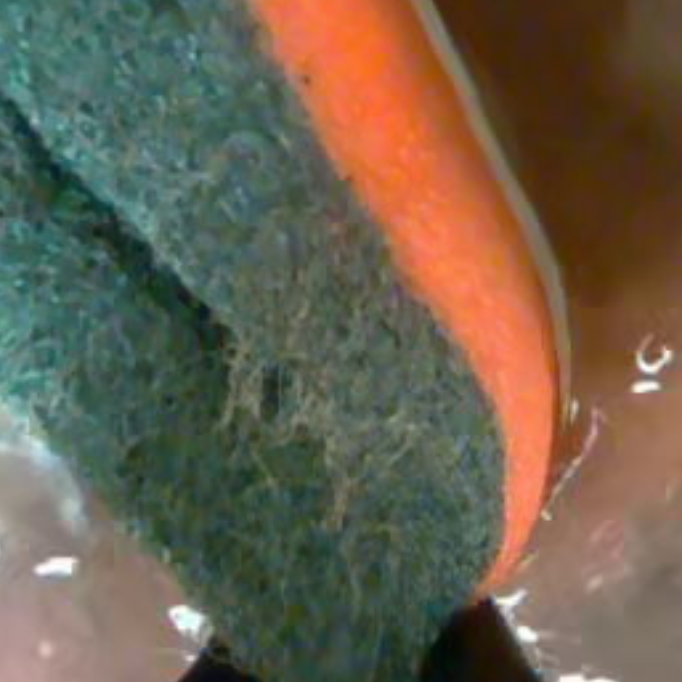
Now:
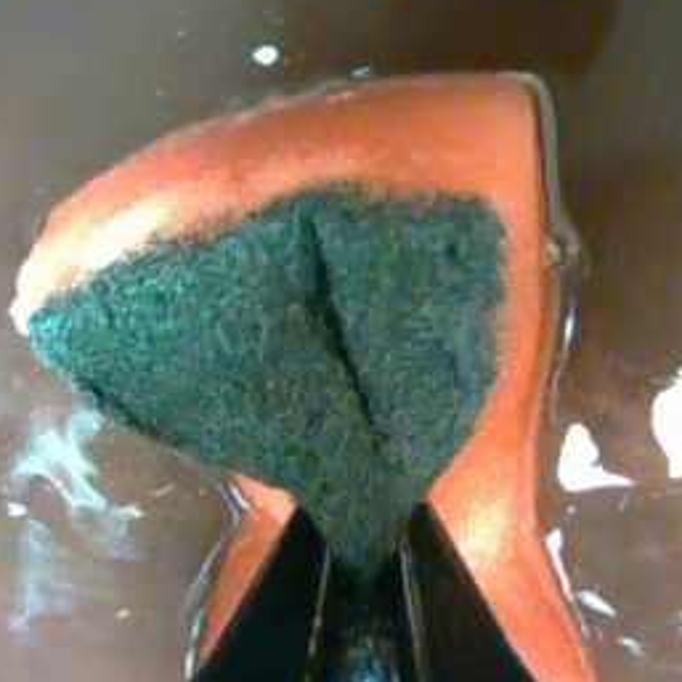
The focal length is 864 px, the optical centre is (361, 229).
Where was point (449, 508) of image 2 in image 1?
moved
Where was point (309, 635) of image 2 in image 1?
on the gripper
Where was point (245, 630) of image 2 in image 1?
on the gripper
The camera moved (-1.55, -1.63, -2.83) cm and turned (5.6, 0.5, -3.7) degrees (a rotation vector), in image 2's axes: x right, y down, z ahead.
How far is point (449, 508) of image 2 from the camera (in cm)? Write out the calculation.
Match in image 1: it moved, so can't triangulate
Estimated depth: about 9.2 cm
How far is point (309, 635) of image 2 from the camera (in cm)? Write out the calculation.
Match in image 1: it moves with the camera, so can't triangulate
Estimated depth: about 6.8 cm
